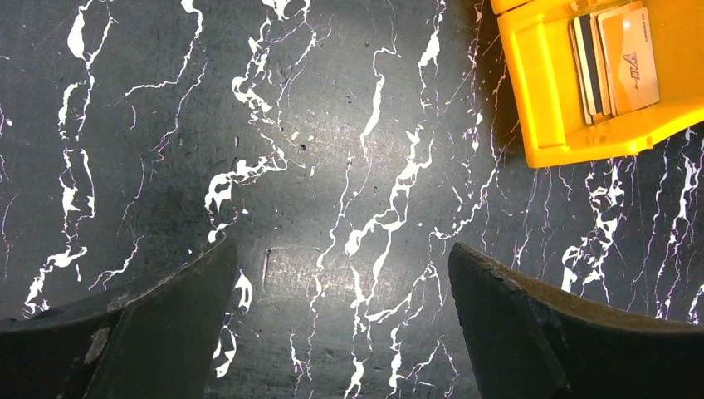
The photo places the surface at (x=543, y=381) at a depth of 0.08 m.
From the viewpoint of this photo, the surface at (x=564, y=341) is 0.07 m away.
The extra depth of the surface at (x=446, y=252) over the surface at (x=274, y=169) is 0.04 m.
Looking through the camera, the surface at (x=50, y=299) is about 0.23 m away.
Looking through the camera, the surface at (x=621, y=207) is about 0.35 m away.
By my estimate, the surface at (x=644, y=346) is 0.05 m from the camera.
distance from the surface at (x=274, y=169) to the surface at (x=644, y=346) is roughly 0.23 m
